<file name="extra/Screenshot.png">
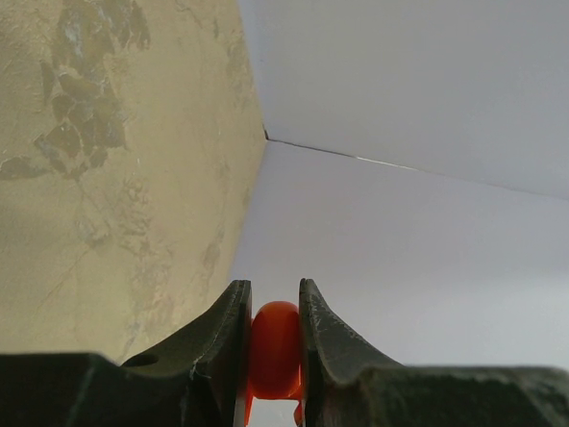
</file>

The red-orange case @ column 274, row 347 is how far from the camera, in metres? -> 0.127 m
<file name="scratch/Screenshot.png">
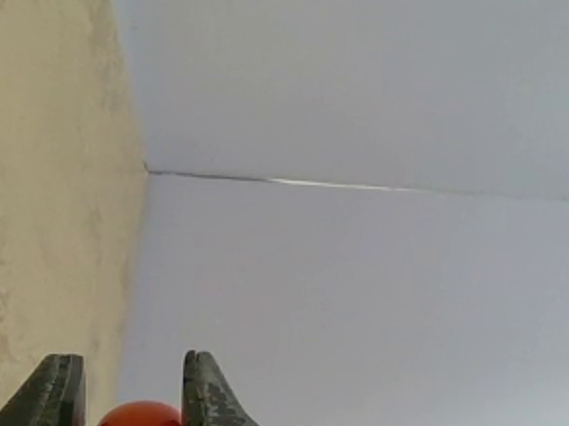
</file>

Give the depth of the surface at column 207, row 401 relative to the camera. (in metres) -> 0.111 m
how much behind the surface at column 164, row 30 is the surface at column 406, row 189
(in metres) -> 0.253 m
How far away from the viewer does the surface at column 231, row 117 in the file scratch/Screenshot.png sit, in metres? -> 0.850 m
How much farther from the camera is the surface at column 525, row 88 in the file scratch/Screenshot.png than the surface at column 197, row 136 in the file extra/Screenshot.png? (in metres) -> 0.335 m
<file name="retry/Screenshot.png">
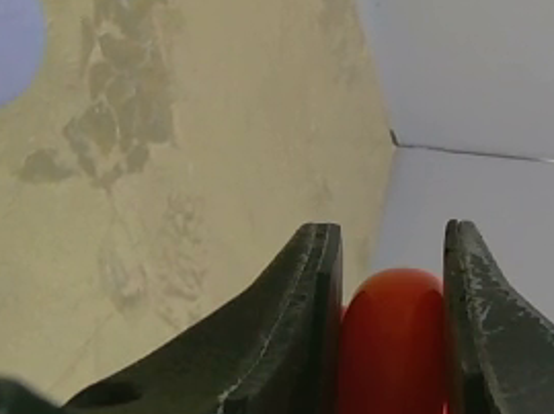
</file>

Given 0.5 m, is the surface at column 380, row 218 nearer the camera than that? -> No
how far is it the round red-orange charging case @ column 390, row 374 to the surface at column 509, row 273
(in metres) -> 0.788 m
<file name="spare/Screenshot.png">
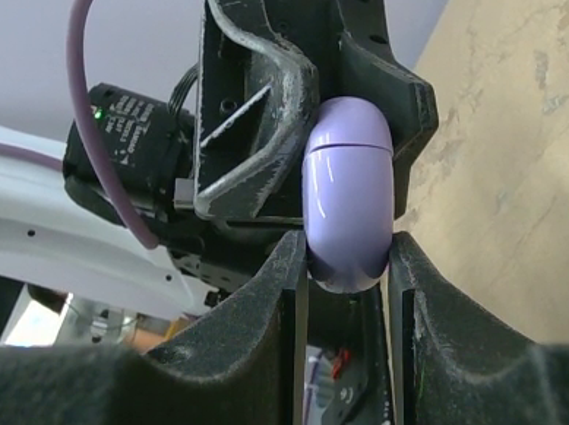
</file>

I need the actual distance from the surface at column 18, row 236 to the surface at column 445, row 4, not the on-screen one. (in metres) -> 0.516 m
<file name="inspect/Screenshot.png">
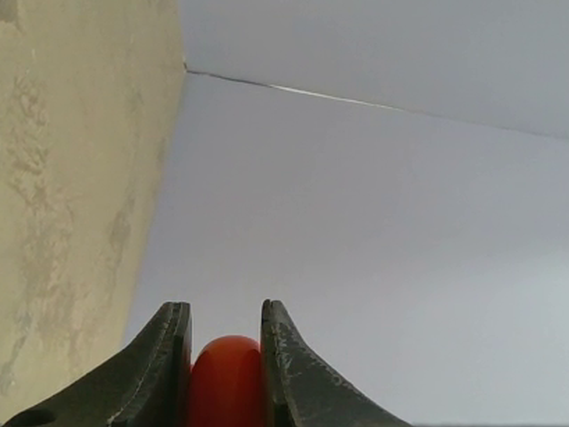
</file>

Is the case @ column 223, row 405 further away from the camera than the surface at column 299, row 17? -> No
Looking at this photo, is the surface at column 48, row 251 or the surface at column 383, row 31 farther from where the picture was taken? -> The surface at column 383, row 31
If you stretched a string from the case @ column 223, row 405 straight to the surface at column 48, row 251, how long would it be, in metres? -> 0.310 m
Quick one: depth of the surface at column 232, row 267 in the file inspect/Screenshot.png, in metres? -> 0.777 m
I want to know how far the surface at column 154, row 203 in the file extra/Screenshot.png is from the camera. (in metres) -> 0.388 m
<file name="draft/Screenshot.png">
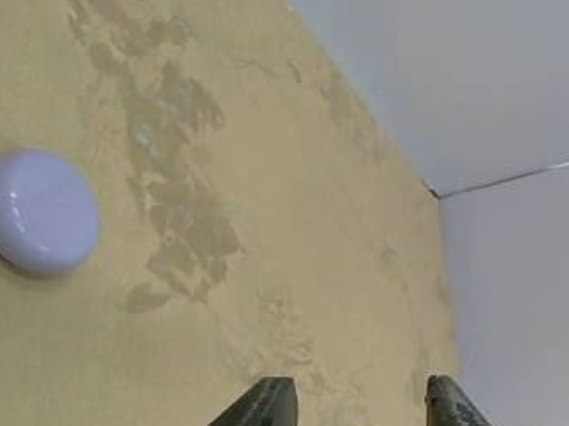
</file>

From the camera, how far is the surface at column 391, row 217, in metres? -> 0.719 m
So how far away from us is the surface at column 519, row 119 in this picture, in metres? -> 0.800 m
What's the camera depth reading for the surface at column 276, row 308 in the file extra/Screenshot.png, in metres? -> 0.142 m
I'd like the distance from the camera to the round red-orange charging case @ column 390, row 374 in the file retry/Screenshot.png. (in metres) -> 0.132 m
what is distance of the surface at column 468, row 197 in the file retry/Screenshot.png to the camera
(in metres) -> 0.936 m
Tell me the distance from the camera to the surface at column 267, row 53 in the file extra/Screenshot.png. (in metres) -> 0.611 m
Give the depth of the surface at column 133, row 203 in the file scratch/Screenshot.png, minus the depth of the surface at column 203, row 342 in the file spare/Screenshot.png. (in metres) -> 0.761 m
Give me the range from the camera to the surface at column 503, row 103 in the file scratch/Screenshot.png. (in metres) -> 0.820 m
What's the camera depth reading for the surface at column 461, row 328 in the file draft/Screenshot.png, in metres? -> 0.857 m
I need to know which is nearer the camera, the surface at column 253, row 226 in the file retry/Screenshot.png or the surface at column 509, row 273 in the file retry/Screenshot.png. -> The surface at column 253, row 226 in the file retry/Screenshot.png
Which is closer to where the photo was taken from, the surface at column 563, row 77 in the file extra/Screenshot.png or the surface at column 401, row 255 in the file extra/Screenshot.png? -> The surface at column 563, row 77 in the file extra/Screenshot.png
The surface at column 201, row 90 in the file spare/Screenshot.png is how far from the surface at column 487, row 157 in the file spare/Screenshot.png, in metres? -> 0.271 m
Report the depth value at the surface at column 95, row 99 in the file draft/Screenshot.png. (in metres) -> 0.349 m
